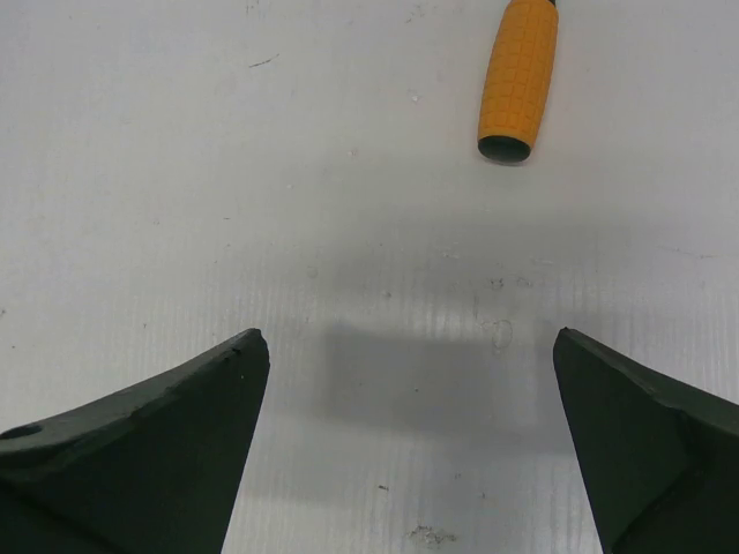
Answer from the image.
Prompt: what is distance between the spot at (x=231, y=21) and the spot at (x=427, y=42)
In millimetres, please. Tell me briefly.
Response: They're about 86 mm apart.

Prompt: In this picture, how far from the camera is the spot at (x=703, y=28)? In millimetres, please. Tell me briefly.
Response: The depth is 168 mm.

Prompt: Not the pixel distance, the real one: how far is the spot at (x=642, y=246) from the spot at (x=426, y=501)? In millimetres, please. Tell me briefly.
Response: Looks like 119 mm.

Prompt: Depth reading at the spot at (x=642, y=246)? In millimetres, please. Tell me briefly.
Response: Its depth is about 167 mm.

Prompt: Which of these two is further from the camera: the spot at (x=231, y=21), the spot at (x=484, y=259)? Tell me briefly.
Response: Farther: the spot at (x=231, y=21)

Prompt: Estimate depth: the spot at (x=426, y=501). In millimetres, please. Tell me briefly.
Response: 178 mm.

